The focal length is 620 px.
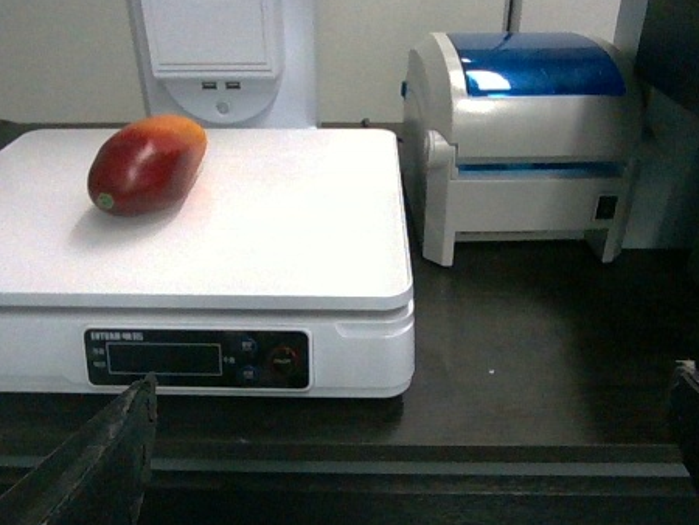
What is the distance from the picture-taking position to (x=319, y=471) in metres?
0.378

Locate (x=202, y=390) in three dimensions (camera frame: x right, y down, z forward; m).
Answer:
(-0.087, 0.076, 0.372)

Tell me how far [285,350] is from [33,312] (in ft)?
0.482

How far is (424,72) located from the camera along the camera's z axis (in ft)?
1.741

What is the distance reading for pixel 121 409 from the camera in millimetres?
90

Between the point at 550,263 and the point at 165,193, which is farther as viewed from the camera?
the point at 550,263

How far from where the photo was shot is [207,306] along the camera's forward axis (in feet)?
1.158

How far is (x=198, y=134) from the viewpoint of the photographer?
0.460 meters

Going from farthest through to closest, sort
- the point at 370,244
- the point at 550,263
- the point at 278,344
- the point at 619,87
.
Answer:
1. the point at 550,263
2. the point at 619,87
3. the point at 370,244
4. the point at 278,344

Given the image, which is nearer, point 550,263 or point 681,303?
point 681,303

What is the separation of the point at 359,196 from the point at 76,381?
0.745ft

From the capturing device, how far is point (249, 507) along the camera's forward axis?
0.390m

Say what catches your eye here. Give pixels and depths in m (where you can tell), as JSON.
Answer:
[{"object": "mango", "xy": [148, 165], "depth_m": 0.405}, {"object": "scale", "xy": [291, 235]}]

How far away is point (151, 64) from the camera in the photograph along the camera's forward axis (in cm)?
60.3

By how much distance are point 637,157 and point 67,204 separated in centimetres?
43.7

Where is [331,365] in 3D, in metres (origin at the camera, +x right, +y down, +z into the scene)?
(-0.011, 0.060, 0.368)

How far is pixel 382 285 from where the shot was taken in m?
0.363

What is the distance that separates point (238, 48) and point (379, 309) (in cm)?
35.4
